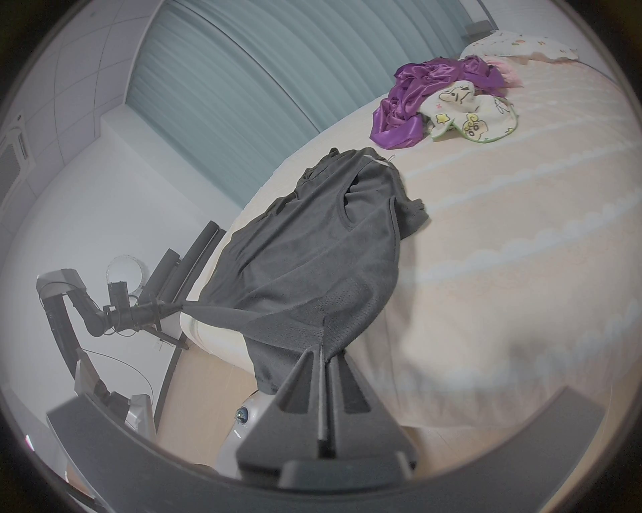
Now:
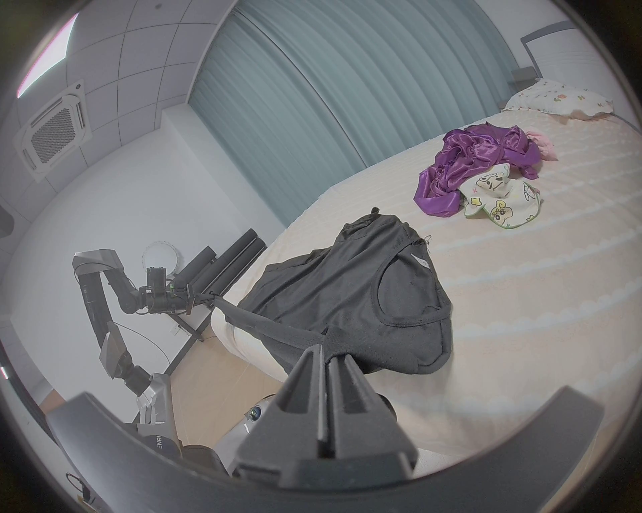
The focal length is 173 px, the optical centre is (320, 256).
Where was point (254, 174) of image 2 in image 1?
[205, 163]
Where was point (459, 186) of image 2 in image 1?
[420, 107]
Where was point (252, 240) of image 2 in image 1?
[214, 233]
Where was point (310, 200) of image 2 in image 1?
[267, 179]
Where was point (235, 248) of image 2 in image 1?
[198, 244]
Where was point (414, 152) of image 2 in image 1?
[367, 107]
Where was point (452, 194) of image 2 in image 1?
[412, 120]
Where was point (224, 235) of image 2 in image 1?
[184, 233]
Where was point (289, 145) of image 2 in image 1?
[235, 124]
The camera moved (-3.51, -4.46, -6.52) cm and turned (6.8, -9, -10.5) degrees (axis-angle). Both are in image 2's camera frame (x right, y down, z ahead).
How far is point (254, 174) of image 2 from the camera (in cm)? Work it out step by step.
Same point in image 1: (205, 163)
Lens distortion: too large to triangulate
Estimated depth ≈ 227.3 cm
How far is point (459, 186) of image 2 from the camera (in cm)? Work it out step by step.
Same point in image 1: (420, 107)
Lens distortion: too large to triangulate
Estimated depth ≈ 25.1 cm
